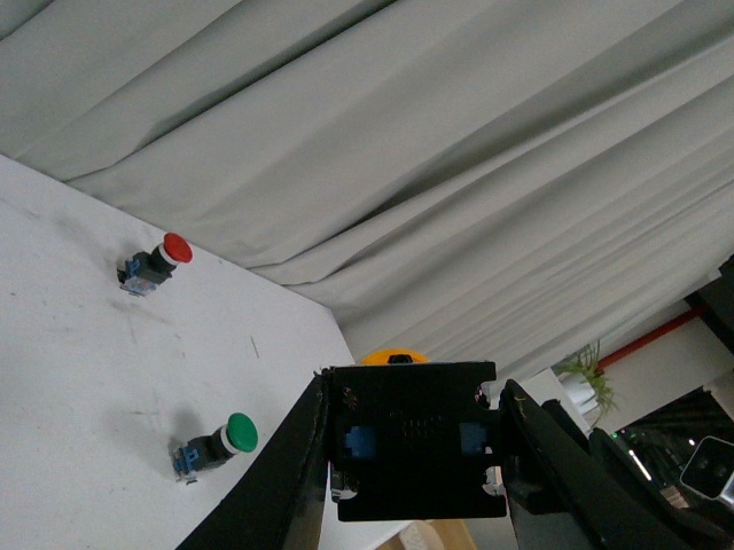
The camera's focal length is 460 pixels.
| the spot at column 101, row 484 depth (from camera) | 353 mm |
| the spot at column 711, row 191 vs the spot at column 481, row 55 depth delta | 691 mm |
| depth of the spot at column 25, row 194 | 449 mm |
| the spot at column 444, row 513 z-depth | 86 mm |
| spatial distance the spot at column 69, row 447 to the spot at column 481, row 55 | 588 mm |
| estimated depth of the spot at column 606, row 217 | 1081 mm |
